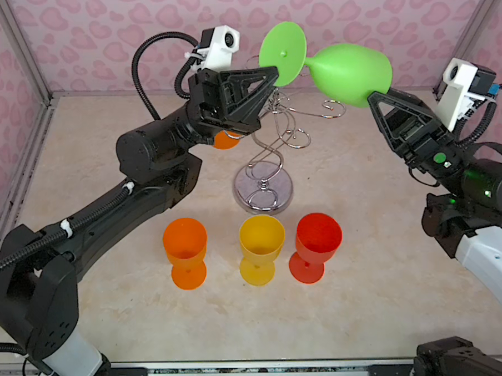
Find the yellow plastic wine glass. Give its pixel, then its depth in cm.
(261, 240), 83.0 cm
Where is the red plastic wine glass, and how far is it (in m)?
(319, 235), 0.791 m
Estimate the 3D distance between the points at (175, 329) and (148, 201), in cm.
40.7
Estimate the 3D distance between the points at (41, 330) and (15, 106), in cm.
83.0
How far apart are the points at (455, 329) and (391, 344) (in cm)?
13.6
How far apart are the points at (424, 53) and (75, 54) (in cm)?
97.8
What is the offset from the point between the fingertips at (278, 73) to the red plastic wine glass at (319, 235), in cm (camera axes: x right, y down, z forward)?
11.8, 27.0, 30.3
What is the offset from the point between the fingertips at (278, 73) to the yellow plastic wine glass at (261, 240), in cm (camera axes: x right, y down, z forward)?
1.3, 29.0, 34.1
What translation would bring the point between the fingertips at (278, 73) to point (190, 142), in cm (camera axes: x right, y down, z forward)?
-11.0, 8.5, 7.8
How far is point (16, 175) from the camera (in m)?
1.102
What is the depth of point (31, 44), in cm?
112.9
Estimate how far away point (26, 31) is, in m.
1.093
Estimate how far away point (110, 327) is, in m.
0.825
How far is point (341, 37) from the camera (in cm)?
112.7
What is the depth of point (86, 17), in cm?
106.6
